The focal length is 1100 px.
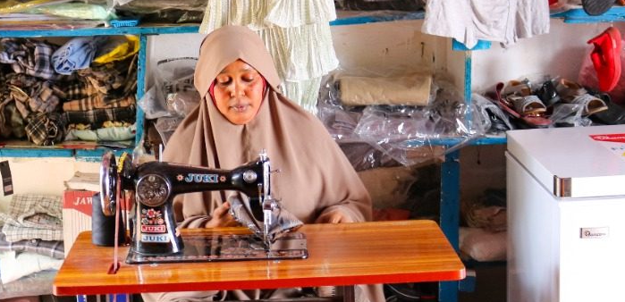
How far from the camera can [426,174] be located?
4.50 metres

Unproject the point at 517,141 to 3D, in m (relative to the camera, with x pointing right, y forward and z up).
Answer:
(0.67, 3.68, 0.03)

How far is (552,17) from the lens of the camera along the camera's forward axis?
4.11 m

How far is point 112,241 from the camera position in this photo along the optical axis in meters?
2.86

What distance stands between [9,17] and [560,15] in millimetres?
1965

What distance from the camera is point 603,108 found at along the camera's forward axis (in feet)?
13.2

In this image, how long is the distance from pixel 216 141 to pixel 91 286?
0.92 m

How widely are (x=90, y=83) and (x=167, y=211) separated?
142cm

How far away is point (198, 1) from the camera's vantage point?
154 inches

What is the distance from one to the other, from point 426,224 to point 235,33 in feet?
2.80

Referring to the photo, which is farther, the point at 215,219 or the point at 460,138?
the point at 460,138

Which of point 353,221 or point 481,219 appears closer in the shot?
point 353,221

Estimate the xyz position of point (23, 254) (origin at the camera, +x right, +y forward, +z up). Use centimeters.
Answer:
(-109, 410, -39)

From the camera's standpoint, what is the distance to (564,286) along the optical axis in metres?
3.26

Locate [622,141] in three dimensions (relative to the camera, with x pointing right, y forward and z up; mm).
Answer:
(980, 3568, 29)

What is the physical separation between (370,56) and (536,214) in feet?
4.07

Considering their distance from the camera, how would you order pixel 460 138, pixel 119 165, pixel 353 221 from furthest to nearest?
pixel 460 138 → pixel 353 221 → pixel 119 165

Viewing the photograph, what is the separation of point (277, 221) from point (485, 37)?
1291 mm

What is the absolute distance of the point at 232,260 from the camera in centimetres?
274

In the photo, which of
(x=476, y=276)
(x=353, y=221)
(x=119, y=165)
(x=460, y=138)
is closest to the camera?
(x=119, y=165)

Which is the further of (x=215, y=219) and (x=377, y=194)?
(x=377, y=194)

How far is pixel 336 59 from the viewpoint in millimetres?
3963

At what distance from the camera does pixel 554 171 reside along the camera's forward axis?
3.24 m
